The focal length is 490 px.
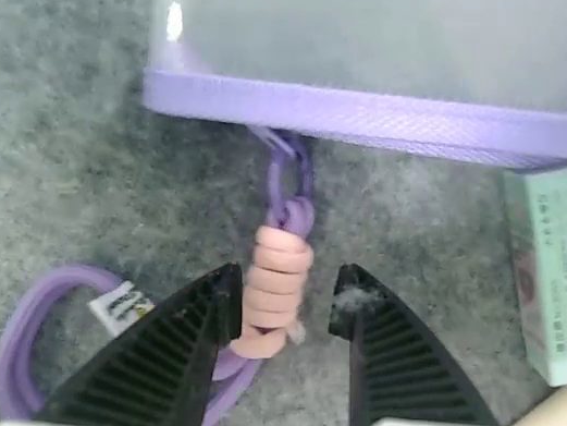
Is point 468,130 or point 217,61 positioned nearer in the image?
point 468,130

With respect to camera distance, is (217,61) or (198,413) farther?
(217,61)

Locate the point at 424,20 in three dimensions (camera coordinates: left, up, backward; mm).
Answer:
(-40, 54, -138)

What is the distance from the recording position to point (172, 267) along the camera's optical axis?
14.7 centimetres

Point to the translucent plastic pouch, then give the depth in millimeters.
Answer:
[380,70], 140 millimeters

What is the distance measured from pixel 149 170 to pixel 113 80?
2.8 centimetres

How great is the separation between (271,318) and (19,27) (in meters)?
0.108

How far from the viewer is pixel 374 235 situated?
14.6 centimetres

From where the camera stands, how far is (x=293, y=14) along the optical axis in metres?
0.138

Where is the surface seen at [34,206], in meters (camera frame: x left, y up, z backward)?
(0.073, 0.002, -0.145)

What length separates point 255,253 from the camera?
0.133 meters

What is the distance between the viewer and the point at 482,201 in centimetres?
14.4

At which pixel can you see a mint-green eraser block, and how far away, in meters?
[549, 267], 0.129 meters

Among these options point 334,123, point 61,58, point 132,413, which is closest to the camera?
point 132,413

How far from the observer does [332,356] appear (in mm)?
150

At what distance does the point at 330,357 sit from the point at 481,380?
0.047 metres

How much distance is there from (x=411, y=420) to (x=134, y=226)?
3.78 inches

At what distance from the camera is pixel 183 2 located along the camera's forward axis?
0.137m

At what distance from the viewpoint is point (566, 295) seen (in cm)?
13.1
